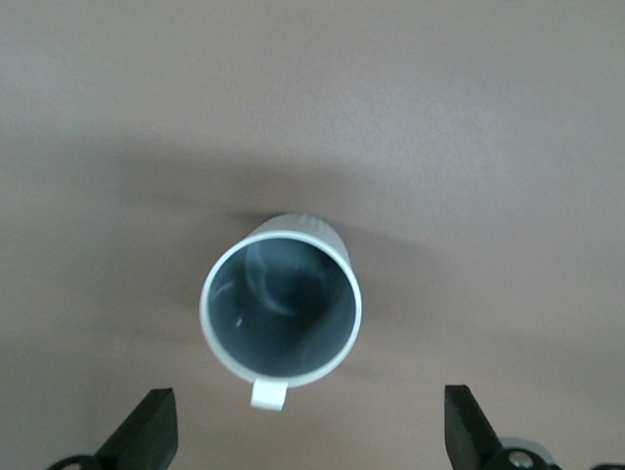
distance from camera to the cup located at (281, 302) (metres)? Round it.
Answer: 0.33
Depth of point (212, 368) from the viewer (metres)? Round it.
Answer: 0.34
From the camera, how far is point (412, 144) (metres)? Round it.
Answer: 0.30
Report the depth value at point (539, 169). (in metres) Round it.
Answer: 0.30
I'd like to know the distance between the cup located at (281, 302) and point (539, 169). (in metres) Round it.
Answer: 0.20
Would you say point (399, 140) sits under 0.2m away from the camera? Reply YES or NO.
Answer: NO.
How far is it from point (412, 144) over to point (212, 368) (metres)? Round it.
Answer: 0.21
